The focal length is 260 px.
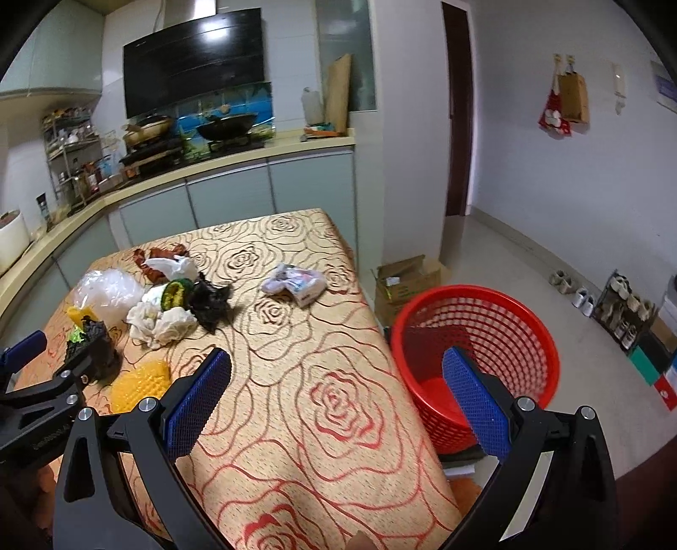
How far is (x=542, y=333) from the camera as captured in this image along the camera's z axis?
24.0 centimetres

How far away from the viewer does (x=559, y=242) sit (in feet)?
4.414

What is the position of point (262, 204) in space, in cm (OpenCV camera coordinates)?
(-31.7, -31.8, 106.7)

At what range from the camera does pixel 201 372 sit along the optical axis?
8.5 cm

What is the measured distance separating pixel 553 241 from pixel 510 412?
205.9 cm

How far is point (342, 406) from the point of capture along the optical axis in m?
0.199

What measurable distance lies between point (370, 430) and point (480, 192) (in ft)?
7.918

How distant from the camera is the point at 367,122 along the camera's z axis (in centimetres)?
87.1

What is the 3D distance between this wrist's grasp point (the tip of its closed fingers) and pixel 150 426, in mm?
95

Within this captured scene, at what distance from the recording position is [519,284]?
1.319 meters

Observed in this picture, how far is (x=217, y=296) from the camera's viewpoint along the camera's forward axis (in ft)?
0.886

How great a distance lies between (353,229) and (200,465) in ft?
4.006

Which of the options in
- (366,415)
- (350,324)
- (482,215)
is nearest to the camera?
(366,415)

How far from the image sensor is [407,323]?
29.1 centimetres

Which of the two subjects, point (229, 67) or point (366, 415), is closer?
point (366, 415)

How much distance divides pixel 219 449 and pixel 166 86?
1.638 meters

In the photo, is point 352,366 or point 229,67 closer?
point 352,366

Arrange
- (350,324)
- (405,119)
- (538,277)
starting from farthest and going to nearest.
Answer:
(538,277) → (405,119) → (350,324)

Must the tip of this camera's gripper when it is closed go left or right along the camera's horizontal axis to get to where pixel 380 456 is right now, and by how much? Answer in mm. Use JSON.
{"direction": "right", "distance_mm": 32}

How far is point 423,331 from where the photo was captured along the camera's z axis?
1.098ft

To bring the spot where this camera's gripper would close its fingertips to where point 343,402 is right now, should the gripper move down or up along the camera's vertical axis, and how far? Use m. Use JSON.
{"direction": "down", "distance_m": 0.068}

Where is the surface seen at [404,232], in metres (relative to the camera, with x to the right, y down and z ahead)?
(0.288, -0.189, 1.064)

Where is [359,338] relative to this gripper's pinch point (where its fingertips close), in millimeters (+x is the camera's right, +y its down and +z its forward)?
(23, 25, 132)

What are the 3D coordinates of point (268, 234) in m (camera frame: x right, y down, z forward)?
(-0.129, -0.083, 0.482)

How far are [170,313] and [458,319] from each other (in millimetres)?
381

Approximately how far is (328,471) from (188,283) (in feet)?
0.918
